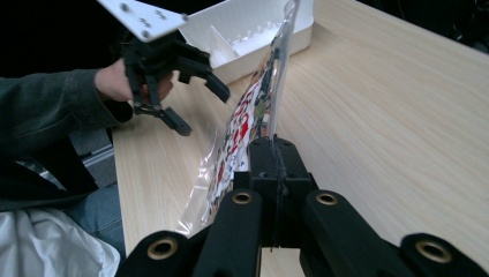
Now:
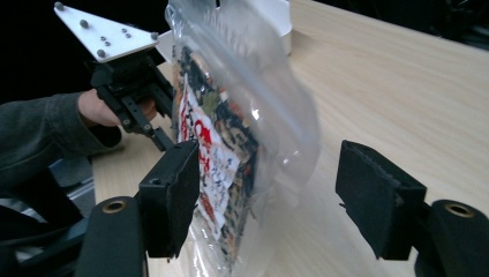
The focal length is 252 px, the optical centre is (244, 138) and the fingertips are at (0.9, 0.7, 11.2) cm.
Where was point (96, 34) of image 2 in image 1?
[134, 16]
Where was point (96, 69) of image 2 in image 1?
[125, 51]
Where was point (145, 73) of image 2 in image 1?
[169, 54]
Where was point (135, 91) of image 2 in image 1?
[159, 71]
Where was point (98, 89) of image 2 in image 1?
[127, 67]
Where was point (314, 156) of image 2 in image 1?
[326, 150]
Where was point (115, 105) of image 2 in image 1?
[134, 82]
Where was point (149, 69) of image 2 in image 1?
[173, 50]
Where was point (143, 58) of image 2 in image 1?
[172, 39]
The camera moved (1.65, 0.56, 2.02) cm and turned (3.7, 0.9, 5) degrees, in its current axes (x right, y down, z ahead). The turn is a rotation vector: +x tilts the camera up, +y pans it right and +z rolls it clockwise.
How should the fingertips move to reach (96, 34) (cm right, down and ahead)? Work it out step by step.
Match in image 1: (134, 16)
Lens distortion: small
With the camera's turn undone = (134, 16) rotated by (-3.7, -0.9, -5) degrees = (123, 45)
Parallax in x = 123 - 96 = 27 px
Pixels from centre = 123 - 244 = -121 px
Depth = (focal length * move right - pixels from centre * move ahead) / parallax = (252 * 1.65 - (-121) * 2.02) / 27 = (415.8 - (-244.42)) / 27 = 660.22 / 27 = 24.5 cm
Right of the camera ~ -14.6 cm
Down from the camera ~ -10.2 cm
From the fingertips = (right, down, depth) - fingertips = (-14.6, -10.2, 24.5) - (0.9, 0.7, 11.2) = (-15.5, -10.9, 13.3) cm
Would the fingertips close on that exact spot? no
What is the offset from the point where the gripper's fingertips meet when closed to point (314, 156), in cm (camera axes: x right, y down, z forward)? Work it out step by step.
Match in image 1: (326, 150)
Lens distortion: small
With the camera's turn undone = (326, 150) rotated by (-3.7, -0.9, -5) degrees = (323, 159)
Parallax in x = 323 - 314 = 9 px, too small to triangulate
Depth by eye ~ 31.0 cm
Right of the camera = (x - centre x) * depth / focal length = (314 - 244) * 31.0 / 252 = 8.6 cm
Down from the camera = (y - centre y) * depth / focal length = (156 - 138) * 31.0 / 252 = 2.2 cm
From the fingertips = (right, down, depth) - fingertips = (8.6, 2.2, 31.0) - (0.9, 0.7, 11.2) = (7.7, 1.5, 19.8) cm
Would the fingertips close on that exact spot? no
